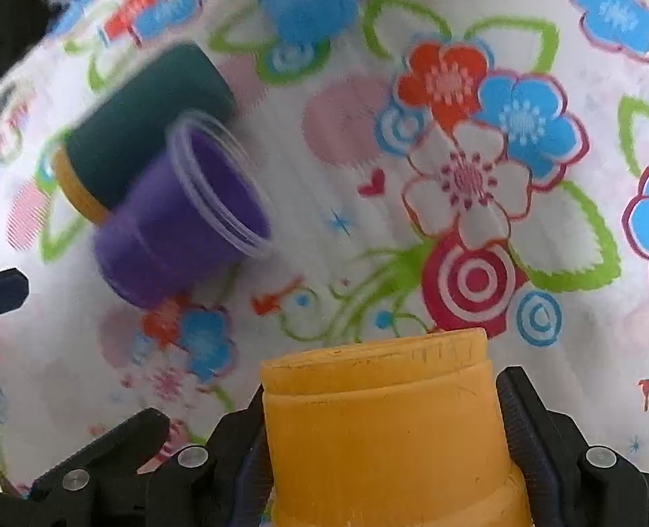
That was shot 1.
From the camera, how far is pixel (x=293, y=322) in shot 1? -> approximately 8 inches
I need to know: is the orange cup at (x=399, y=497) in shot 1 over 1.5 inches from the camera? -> yep
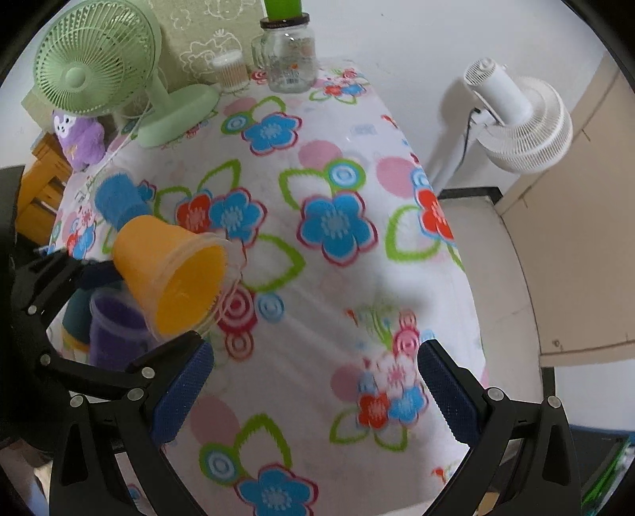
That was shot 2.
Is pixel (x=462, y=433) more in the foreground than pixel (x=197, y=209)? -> yep
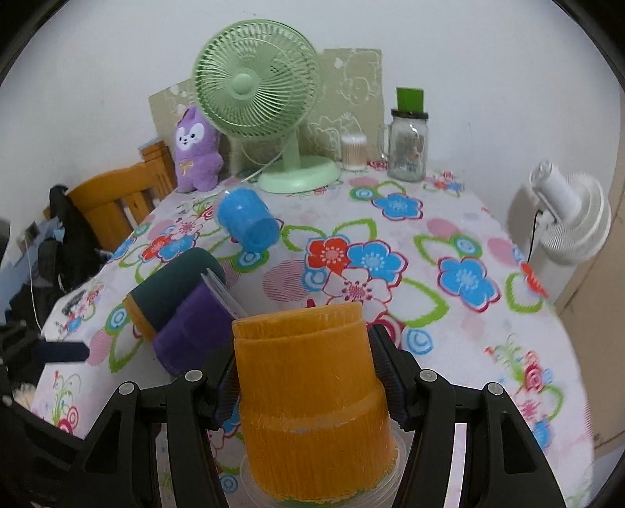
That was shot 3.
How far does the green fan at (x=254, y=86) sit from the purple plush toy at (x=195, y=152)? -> approximately 10 inches
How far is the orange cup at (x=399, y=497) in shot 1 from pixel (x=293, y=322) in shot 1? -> approximately 6 inches
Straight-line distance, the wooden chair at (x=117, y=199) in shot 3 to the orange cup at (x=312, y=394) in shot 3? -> approximately 36 inches
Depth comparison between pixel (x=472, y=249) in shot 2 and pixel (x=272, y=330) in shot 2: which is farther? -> pixel (x=472, y=249) in shot 2
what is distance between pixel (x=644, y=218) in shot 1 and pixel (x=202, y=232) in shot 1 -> approximately 9 inches
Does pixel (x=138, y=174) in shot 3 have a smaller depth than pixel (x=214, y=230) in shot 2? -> nope
